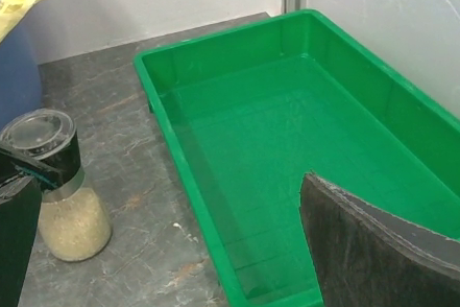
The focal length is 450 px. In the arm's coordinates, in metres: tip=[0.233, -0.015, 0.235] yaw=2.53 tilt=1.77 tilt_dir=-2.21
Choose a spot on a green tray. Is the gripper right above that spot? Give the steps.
Green tray: pixel (280, 103)
Going straight down, the gripper lands: below the image
Error right in the image ≈ 0.098 m
Error up in the image ≈ 0.335 m
Image right, in the arm's axes = (cos(yaw), sin(yaw)) = (cos(2.53), sin(2.53)) = (-0.819, 0.574)
Image up, in the arm's axes = (-sin(yaw), cos(yaw)) = (-0.574, -0.819)
Move = error right * image right + error up * image up = 0.098 * (-0.819, 0.574) + 0.335 * (-0.574, -0.819) = (-0.273, -0.218) m
Target = tip + move = (0.233, -0.015) + (-0.273, -0.218) = (-0.040, -0.233) m
Distance to move = sqrt((-0.273)^2 + (-0.218)^2) = 0.349 m
Lined up (within 0.02 m)? 0.349 >= 0.02, so no
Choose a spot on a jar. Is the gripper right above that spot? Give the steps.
Jar: pixel (40, 133)
Going straight down, the gripper lands: below the image
Error right in the image ≈ -0.116 m
Error up in the image ≈ 0.165 m
Image right, in the arm's axes = (cos(yaw), sin(yaw)) = (cos(2.53), sin(2.53)) = (-0.819, 0.574)
Image up, in the arm's axes = (-sin(yaw), cos(yaw)) = (-0.574, -0.819)
Move = error right * image right + error up * image up = -0.116 * (-0.819, 0.574) + 0.165 * (-0.574, -0.819) = (0.000, -0.202) m
Target = tip + move = (0.233, -0.015) + (0.000, -0.202) = (0.233, -0.217) m
Distance to move = sqrt(0.000^2 + (-0.202)^2) = 0.202 m
Lined up (within 0.02 m)? 0.202 >= 0.02, so no
